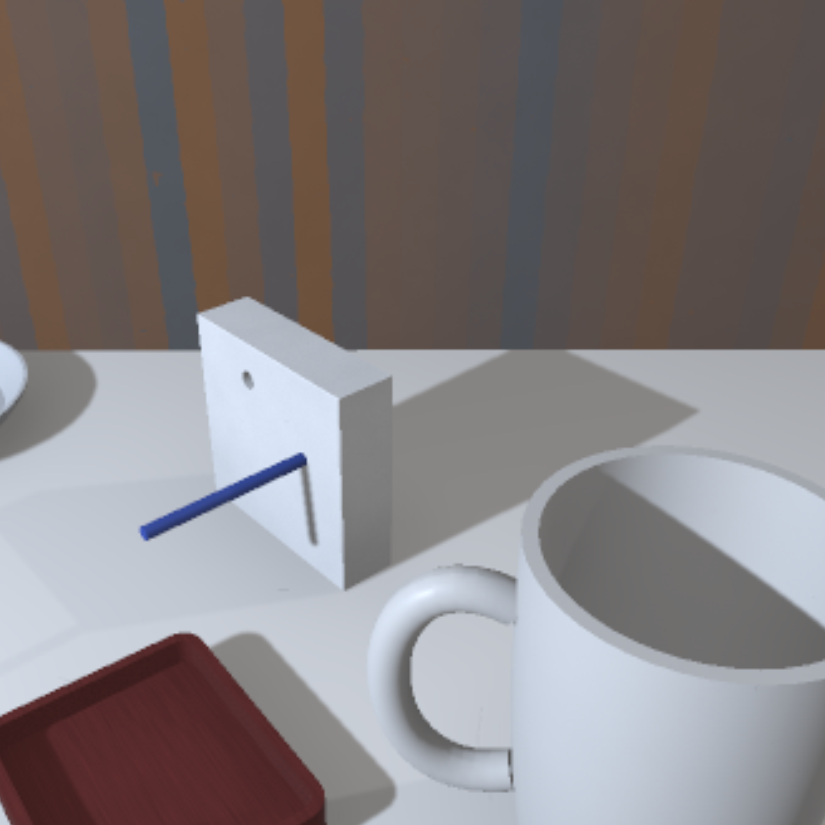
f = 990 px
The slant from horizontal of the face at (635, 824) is 87°.
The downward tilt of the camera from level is 32°.
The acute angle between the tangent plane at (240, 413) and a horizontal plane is 90°.
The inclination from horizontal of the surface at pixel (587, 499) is 90°.
